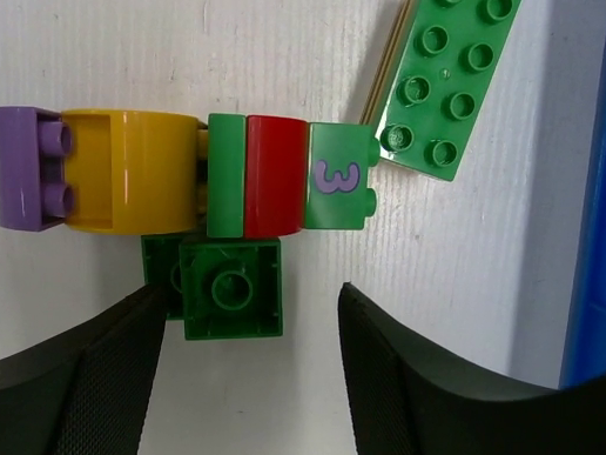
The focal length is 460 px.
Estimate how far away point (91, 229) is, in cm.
12.0
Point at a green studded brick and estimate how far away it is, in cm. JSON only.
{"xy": [450, 32], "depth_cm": 14.7}
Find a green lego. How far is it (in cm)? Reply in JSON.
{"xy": [343, 149], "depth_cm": 13.6}
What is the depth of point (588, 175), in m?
0.19
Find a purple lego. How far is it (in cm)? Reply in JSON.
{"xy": [32, 144], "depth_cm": 11.7}
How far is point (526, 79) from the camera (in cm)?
17.9
